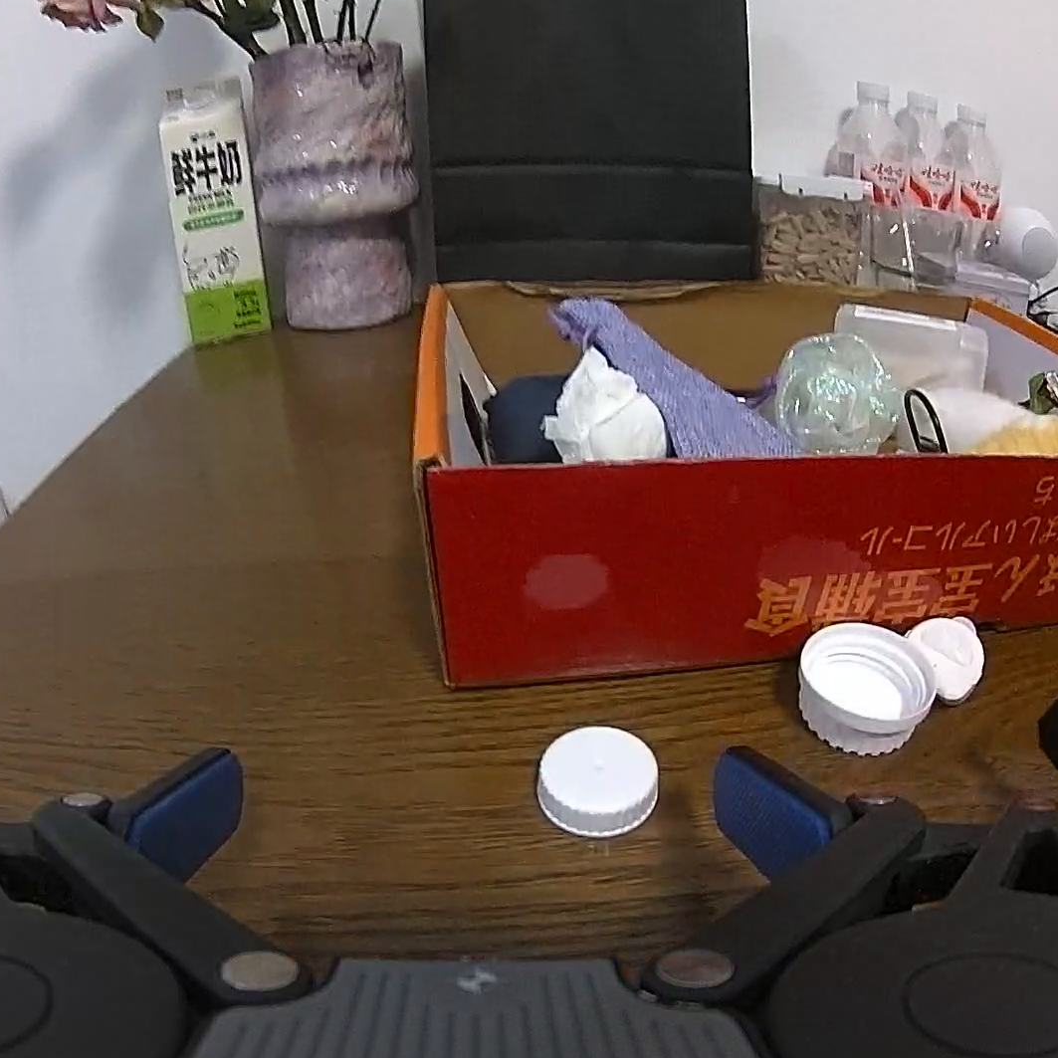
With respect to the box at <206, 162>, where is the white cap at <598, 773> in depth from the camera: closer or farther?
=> Closer
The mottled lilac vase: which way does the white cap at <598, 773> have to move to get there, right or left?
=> Left
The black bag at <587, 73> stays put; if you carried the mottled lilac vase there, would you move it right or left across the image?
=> Right
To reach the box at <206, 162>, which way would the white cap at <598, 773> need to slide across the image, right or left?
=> Left
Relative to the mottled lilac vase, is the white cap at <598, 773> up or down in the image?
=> Down
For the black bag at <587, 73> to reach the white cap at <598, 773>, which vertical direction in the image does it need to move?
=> Down
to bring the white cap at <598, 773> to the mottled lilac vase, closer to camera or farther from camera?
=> Farther
